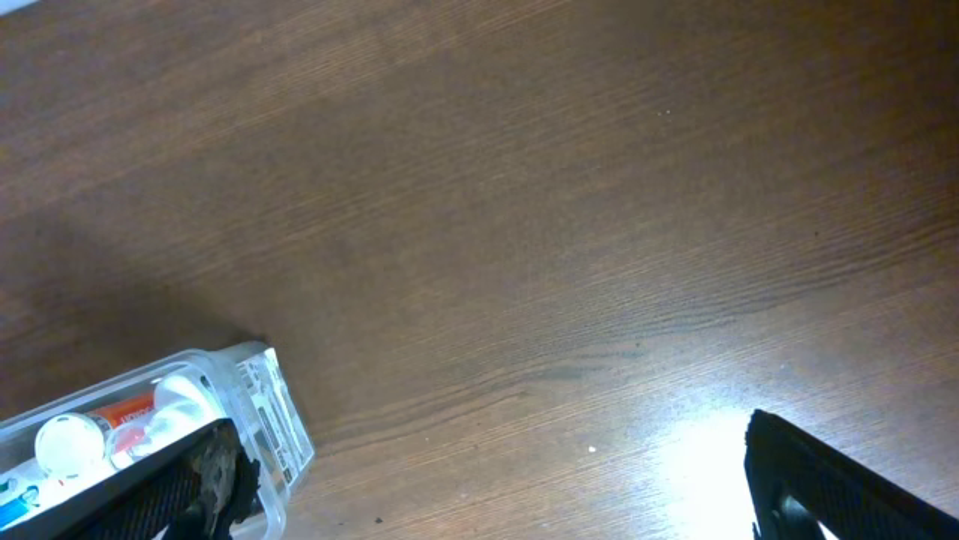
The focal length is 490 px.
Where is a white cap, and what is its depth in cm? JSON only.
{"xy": [68, 444], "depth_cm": 25.0}
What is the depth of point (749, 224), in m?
0.374
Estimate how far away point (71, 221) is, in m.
0.388
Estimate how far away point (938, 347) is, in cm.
37.4
